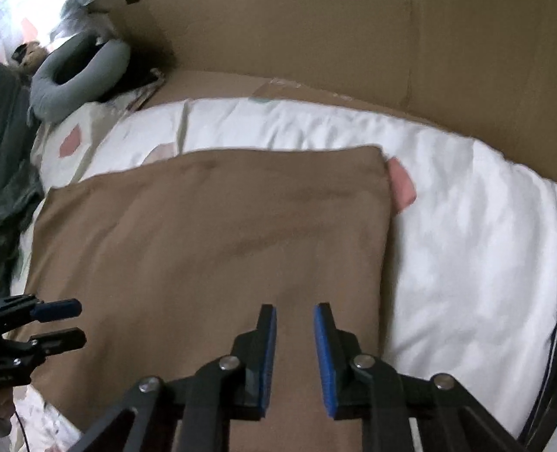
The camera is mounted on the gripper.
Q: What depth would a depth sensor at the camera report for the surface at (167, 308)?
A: around 21.3 cm
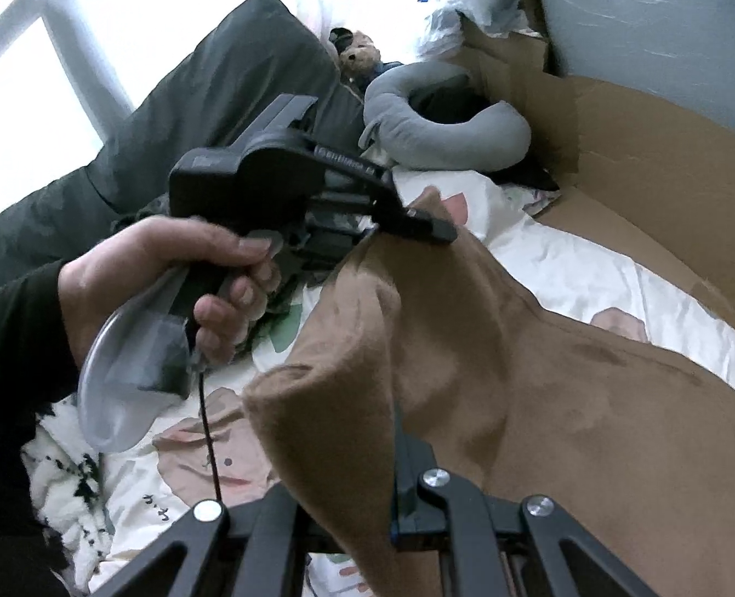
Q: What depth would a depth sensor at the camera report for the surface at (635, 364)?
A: around 26.0 cm
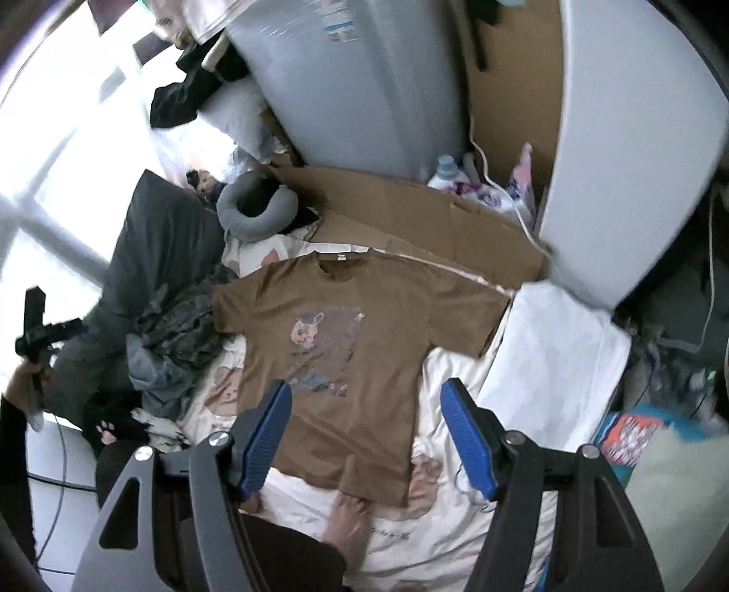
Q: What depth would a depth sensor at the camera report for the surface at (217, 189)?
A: around 88.8 cm
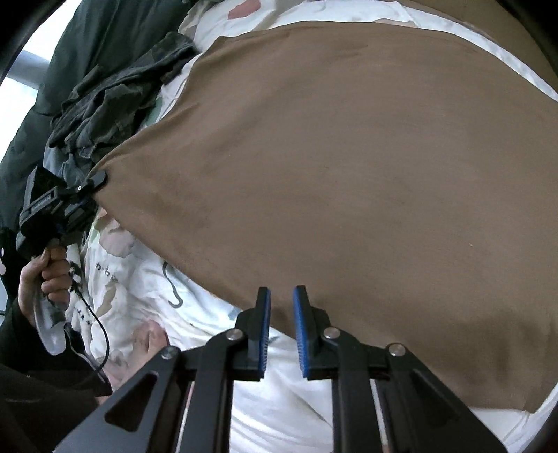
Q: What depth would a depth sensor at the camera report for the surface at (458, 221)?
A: around 10.8 cm
